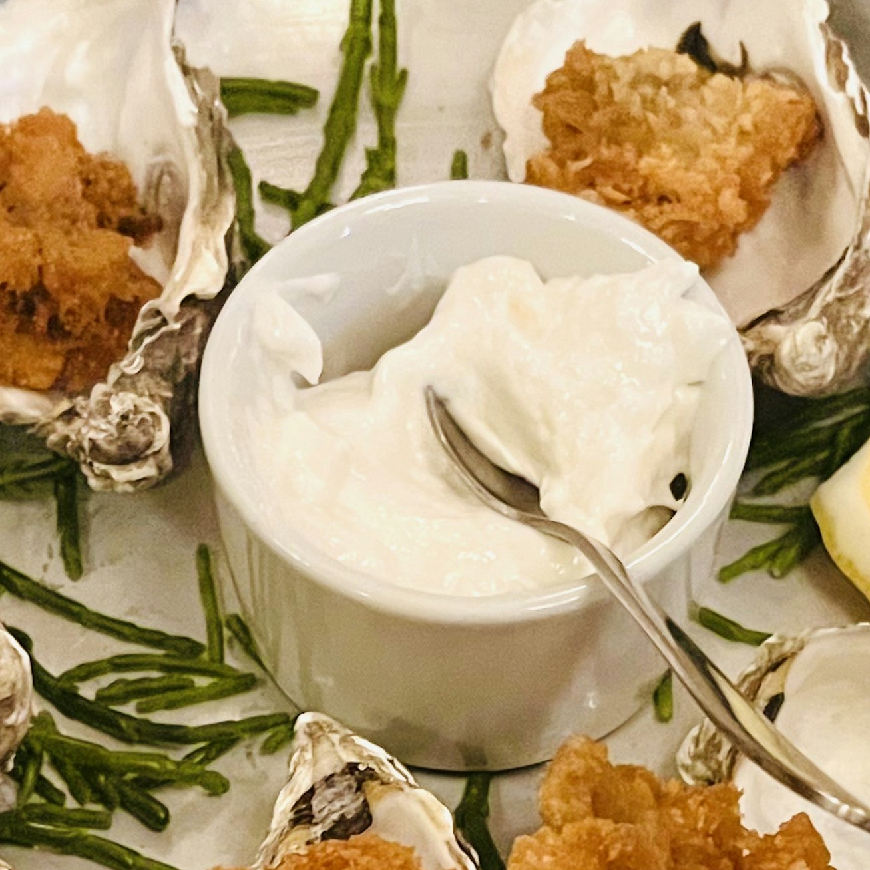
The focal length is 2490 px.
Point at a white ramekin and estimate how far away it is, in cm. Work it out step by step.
Pixel: (413, 632)
Endpoints: (387, 192), (490, 770)
Span in pixels = √((490 - 387)² + (770 - 192)²) = 587 px
Real span ≈ 7.9 cm
Depth = focal length · real span / span in pixels = 2490 · 7.9 / 587 = 33.5 cm
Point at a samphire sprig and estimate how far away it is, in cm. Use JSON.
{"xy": [375, 6], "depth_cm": 39.2}
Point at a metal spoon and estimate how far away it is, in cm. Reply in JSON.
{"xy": [658, 632], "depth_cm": 31.5}
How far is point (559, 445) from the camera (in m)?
0.325
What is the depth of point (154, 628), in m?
0.361
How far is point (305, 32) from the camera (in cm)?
39.7
